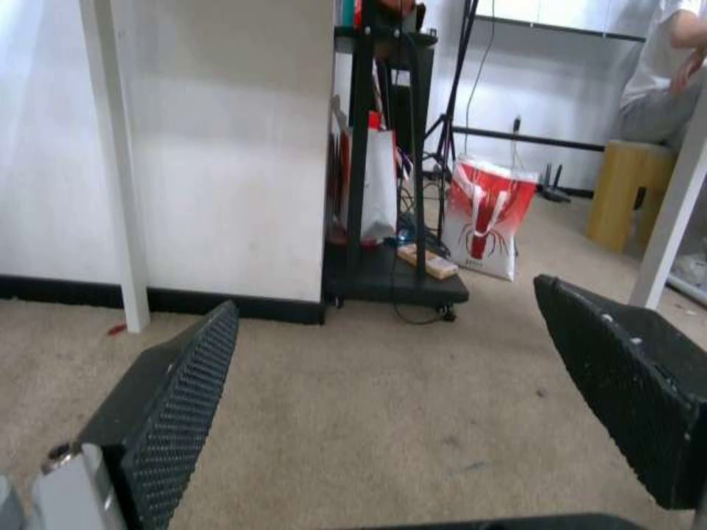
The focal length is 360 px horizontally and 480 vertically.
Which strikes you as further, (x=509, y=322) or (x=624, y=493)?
(x=509, y=322)

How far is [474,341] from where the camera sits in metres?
0.957

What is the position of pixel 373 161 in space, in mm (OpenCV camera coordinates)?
(48, -238, 1048)

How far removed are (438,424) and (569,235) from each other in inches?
65.72

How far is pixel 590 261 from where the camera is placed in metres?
1.643

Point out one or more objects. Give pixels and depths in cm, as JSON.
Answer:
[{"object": "black cart", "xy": [390, 278], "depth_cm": 103.2}]

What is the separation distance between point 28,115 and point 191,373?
1.010 m

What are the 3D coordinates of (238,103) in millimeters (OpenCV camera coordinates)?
(-262, -276, 785)

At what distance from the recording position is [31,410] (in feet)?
2.041

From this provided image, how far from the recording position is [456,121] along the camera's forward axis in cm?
286.8

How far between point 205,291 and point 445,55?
2.399m

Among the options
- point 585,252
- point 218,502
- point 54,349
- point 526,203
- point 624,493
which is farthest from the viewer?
point 585,252

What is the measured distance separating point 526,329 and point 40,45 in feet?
4.260

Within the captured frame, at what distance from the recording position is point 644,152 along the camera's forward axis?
1693mm

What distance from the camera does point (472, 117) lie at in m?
2.868

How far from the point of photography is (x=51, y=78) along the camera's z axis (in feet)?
2.485

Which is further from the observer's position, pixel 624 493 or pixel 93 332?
pixel 93 332

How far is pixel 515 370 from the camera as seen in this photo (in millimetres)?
876
